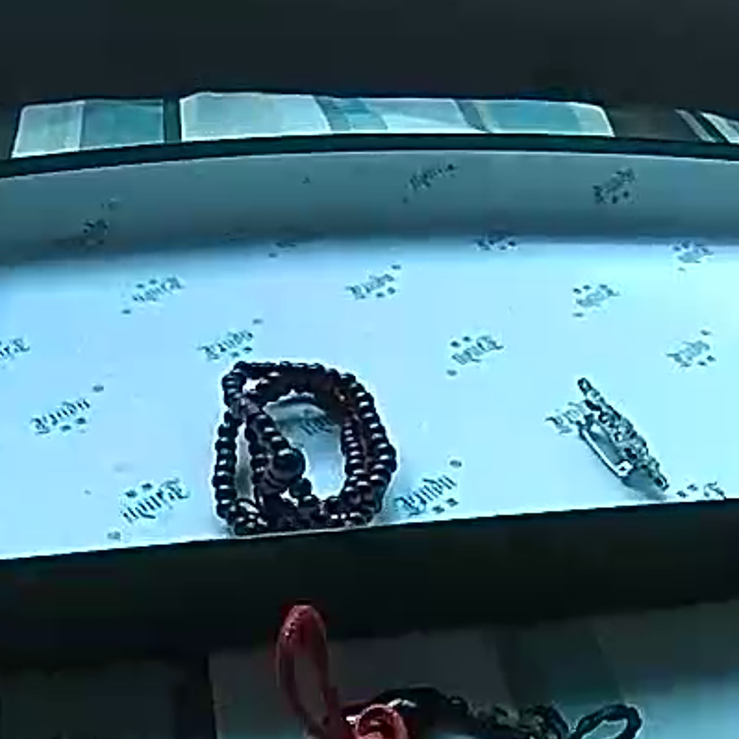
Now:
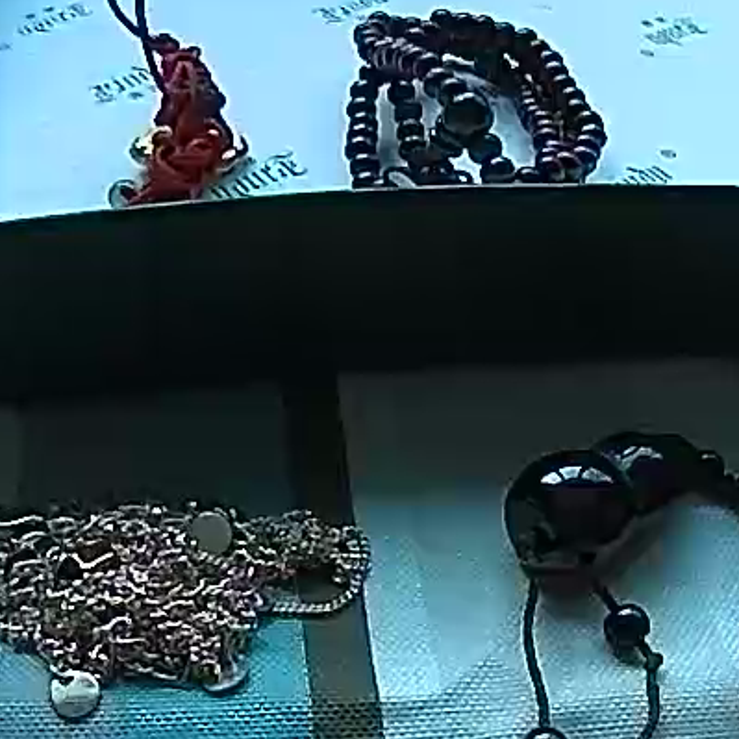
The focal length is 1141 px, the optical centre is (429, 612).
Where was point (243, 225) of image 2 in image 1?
[144, 562]
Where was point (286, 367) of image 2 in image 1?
[173, 649]
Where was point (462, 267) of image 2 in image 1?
[292, 580]
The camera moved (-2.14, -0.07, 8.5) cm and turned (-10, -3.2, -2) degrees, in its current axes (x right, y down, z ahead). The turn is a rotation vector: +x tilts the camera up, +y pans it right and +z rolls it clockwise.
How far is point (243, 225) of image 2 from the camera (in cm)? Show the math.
In image 1: (144, 562)
Lens distortion: too large to triangulate
Depth ≈ 14.6 cm
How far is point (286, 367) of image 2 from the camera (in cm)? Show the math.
In image 1: (173, 649)
Lens distortion: small
With the camera's turn undone = (173, 649) rotated by (10, 3.2, 2) degrees = (239, 442)
Shift in y = 442 − 367 = 75 px
Pixels from centre = 442 − 612 = -170 px
Depth = (focal length × move down − pixels from centre × move ahead) ÷ shift = (1141 × (-0.07) − (-170) × 8.5) ÷ 75 = (-79.87 − (-1445)) ÷ 75 = 1365.13 ÷ 75 = 18.2 cm
